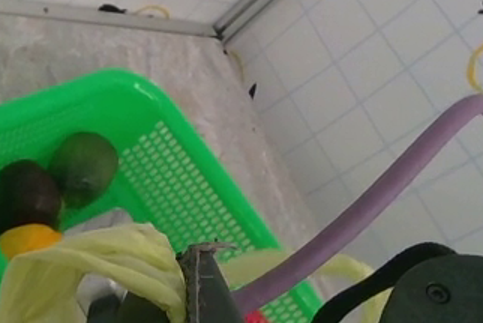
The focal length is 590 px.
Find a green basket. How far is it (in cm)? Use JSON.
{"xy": [171, 185], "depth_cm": 57.9}
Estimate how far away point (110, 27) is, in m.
0.77
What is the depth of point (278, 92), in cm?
94.2
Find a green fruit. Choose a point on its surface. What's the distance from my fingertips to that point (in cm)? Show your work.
Where the fingertips would meet: pixel (176, 279), depth: about 9.6 cm
Green fruit: pixel (84, 164), depth: about 52.1 cm
Ahead = object depth - fingertip depth = 52.1 - 9.6 = 42.5 cm
Right of the fingertips: about -7.5 cm
Down from the fingertips: about 4.5 cm
Total distance = sqrt(ahead^2 + right^2 + down^2) = sqrt(42.5^2 + (-7.5)^2 + 4.5^2) = 43.4 cm
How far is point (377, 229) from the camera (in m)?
0.83
